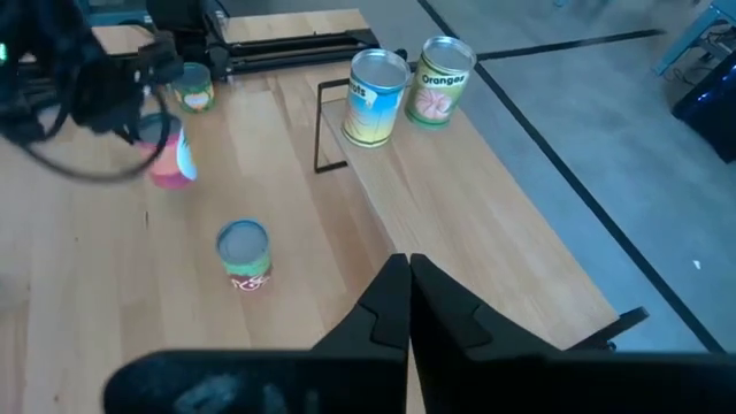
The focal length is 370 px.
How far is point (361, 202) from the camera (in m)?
0.607
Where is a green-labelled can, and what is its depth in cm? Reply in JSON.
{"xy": [244, 252], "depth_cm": 44.7}
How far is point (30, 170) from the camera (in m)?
0.549
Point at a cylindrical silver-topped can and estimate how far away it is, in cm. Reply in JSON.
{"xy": [380, 68], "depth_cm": 42.3}
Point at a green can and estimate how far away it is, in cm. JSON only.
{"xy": [445, 63], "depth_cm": 47.2}
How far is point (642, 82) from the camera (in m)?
2.603
